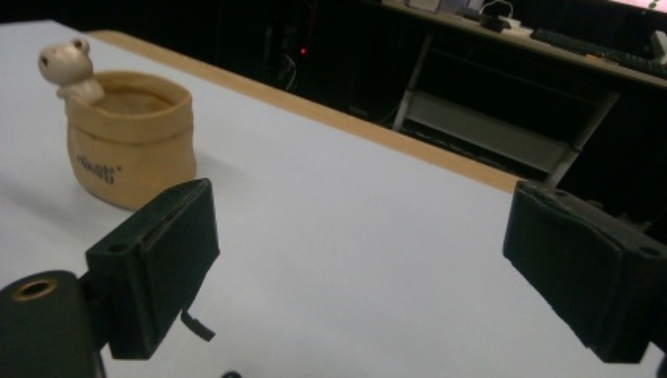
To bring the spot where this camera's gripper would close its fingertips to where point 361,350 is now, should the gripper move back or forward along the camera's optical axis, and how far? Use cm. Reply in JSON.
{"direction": "forward", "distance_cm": 8.2}

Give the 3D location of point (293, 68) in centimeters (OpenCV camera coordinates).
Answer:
(-22.2, -66.9, 190.8)

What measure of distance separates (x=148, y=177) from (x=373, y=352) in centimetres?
18.1

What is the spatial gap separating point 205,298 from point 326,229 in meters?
0.104

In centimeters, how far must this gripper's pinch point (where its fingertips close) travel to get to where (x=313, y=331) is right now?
11.7

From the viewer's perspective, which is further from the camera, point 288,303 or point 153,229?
point 288,303

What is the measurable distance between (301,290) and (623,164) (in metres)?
2.033

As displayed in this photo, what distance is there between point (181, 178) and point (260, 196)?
6.3 centimetres

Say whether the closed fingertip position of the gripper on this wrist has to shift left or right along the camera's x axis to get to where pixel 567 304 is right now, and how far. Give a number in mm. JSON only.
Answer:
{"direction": "right", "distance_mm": 43}

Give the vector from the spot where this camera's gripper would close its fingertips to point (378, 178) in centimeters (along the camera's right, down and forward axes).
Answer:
(3.6, -1.6, 23.0)

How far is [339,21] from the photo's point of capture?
1664 mm

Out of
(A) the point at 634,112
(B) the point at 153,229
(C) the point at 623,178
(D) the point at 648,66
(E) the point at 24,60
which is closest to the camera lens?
(B) the point at 153,229

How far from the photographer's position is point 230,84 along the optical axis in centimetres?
51.6

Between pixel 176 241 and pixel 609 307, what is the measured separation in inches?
3.52

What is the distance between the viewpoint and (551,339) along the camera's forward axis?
22.5 centimetres

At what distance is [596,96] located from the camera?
4.320ft

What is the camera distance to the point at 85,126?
0.209 m

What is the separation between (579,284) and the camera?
72 millimetres

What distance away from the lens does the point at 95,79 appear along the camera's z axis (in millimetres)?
218

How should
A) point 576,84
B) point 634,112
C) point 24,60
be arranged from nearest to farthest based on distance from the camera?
point 24,60 < point 576,84 < point 634,112

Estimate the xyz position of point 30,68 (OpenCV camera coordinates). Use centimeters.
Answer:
(-34.4, -13.6, 38.7)

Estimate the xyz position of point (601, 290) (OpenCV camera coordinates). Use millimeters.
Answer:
(53, 20, 67)

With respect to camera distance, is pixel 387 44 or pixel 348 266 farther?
pixel 387 44

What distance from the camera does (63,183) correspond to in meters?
0.255

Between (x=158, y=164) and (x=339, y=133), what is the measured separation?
22.4 cm

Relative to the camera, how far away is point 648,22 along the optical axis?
1.198m

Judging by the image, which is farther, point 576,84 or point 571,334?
point 576,84
